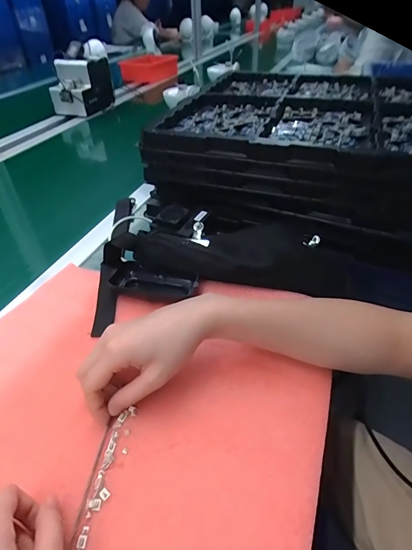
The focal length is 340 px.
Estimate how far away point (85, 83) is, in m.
1.09
